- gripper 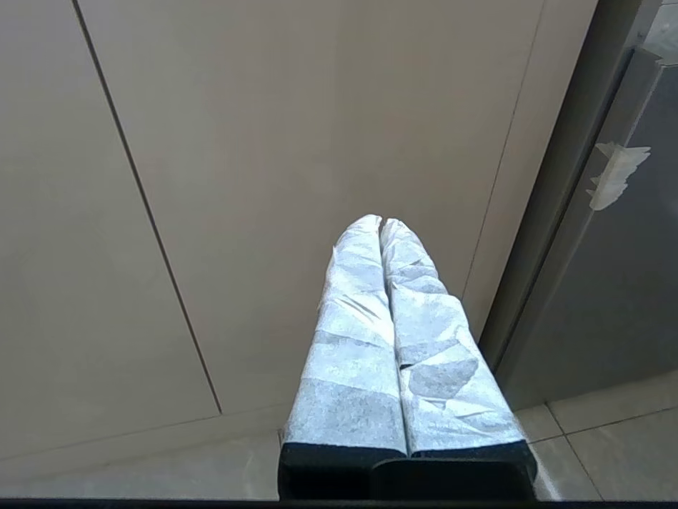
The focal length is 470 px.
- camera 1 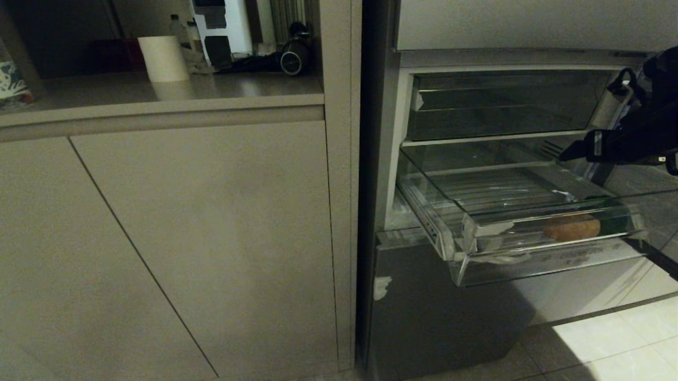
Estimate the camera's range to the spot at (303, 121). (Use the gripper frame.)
56.8 cm
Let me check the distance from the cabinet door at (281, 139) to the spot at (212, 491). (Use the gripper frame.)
77.3 cm
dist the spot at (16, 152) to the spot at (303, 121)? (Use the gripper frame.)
32.6 cm
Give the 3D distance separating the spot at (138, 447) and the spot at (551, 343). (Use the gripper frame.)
89.1 cm
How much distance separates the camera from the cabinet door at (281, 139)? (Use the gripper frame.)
58.0 cm
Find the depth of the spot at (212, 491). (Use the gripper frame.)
96.6 cm
